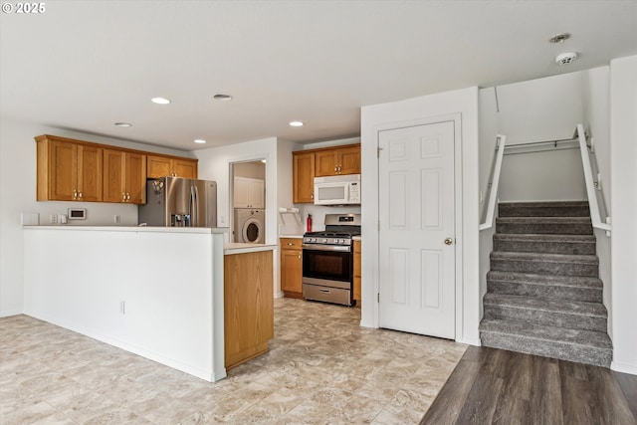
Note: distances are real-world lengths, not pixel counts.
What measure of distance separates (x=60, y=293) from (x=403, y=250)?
3.70 m

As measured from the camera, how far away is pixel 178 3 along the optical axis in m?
1.97

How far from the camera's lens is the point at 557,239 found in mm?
3809

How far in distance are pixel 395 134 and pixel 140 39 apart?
2.39 meters

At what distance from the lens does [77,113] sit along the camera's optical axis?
13.3 ft

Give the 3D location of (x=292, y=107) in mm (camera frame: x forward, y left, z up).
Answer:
(3885, 282, 1116)

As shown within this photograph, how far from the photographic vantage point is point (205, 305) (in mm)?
2570

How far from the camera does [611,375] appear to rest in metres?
2.62

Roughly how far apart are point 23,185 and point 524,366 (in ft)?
18.6

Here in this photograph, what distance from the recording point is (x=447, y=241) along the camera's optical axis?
3.41 m

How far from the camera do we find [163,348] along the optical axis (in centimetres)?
287

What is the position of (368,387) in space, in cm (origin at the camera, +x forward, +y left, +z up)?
(246, -34, -119)

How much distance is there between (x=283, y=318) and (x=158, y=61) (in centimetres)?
288

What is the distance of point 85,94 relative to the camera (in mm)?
3422

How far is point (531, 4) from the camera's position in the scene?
1.99m

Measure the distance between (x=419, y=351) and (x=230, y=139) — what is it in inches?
156

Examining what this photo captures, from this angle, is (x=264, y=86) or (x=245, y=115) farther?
(x=245, y=115)

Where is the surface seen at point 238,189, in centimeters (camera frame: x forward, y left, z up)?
(647, 143, 41)

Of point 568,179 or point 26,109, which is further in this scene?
point 568,179

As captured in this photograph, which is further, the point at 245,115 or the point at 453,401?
the point at 245,115

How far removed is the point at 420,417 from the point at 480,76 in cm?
260

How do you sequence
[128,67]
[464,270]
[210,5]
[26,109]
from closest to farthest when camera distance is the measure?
[210,5] → [128,67] → [464,270] → [26,109]

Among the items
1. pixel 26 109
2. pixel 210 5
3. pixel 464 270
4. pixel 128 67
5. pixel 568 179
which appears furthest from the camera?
pixel 568 179
